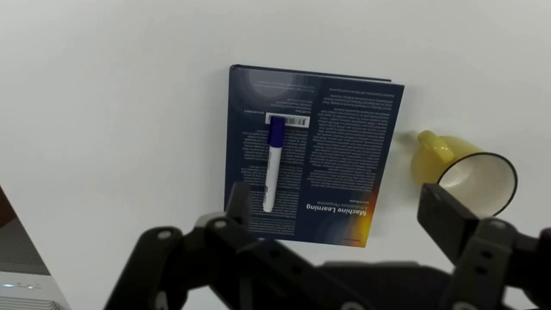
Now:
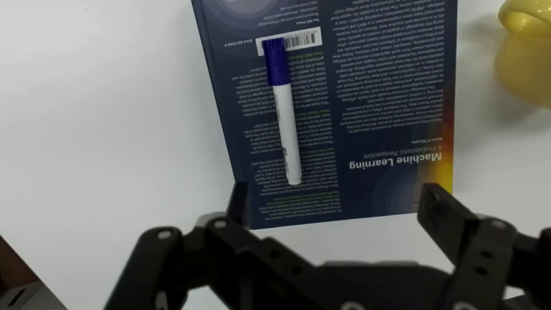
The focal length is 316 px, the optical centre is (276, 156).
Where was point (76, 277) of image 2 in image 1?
[64, 242]
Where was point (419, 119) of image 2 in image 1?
[357, 187]
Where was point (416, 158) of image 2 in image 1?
[350, 211]
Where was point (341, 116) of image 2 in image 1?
[309, 174]
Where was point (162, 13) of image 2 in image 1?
[202, 69]
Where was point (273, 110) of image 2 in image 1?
[265, 159]
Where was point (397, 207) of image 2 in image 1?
[331, 239]
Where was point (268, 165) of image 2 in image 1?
[251, 194]
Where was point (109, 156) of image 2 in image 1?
[127, 156]
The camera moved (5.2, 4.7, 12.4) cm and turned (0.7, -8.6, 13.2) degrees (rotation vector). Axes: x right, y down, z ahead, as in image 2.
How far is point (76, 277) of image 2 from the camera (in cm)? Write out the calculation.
Match in image 1: (64, 242)
Lens distortion: small
Without the rotation = (64, 242) rotated by (-0.7, 8.6, -13.2) degrees = (149, 277)
Disparity in x = 149 - 76 = 73 px
Pixels from centre = 149 - 276 = -127 px
Depth = (focal length * move right - pixels from centre * move ahead) / disparity = (316 * 5.2 - (-127) * 12.4) / 73 = (1643.2 - (-1574.8)) / 73 = 3218 / 73 = 44.1 cm
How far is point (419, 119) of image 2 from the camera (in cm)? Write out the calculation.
Match in image 1: (357, 187)
Lens distortion: small
Without the rotation = (357, 187) rotated by (-0.7, 8.6, -13.2) degrees = (415, 167)
Disparity in y = 167 - 119 = 48 px
Pixels from centre = 167 - 156 = 11 px
Depth = (focal length * move down - pixels from centre * move ahead) / disparity = (316 * 4.7 - 11 * 12.4) / 48 = (1485.2 - 136.4) / 48 = 1348.8 / 48 = 28.1 cm
